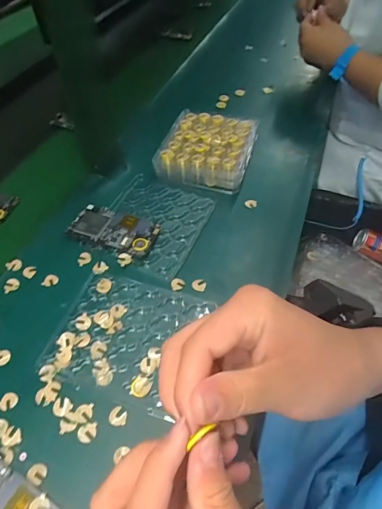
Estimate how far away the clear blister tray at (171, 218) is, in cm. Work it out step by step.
Opposite edges: (187, 191), (142, 270)
Physical span ≈ 13.4 cm
Apparent span = √((187 - 142)² + (270 - 191)²) = 91 px
Focal length ≈ 360 px
Distance = focal length · physical span / apparent span = 360 · 13.4 / 91 = 53.0 cm
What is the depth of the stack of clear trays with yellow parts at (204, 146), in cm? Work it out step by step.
Opposite edges: (161, 143), (249, 160)
Physical span ≈ 15.4 cm
Apparent span = √((249 - 161)² + (160 - 143)²) = 90 px
Distance = focal length · physical span / apparent span = 360 · 15.4 / 90 = 61.6 cm
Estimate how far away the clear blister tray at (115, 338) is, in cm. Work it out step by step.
Opposite edges: (39, 379), (169, 418)
Physical span ≈ 15.9 cm
Apparent span = √((169 - 39)² + (418 - 379)²) = 136 px
Distance = focal length · physical span / apparent span = 360 · 15.9 / 136 = 42.1 cm
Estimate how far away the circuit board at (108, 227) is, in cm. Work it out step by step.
Opposite edges: (73, 220), (154, 243)
Physical span ≈ 12.1 cm
Apparent span = √((154 - 73)² + (243 - 220)²) = 84 px
Distance = focal length · physical span / apparent span = 360 · 12.1 / 84 = 51.9 cm
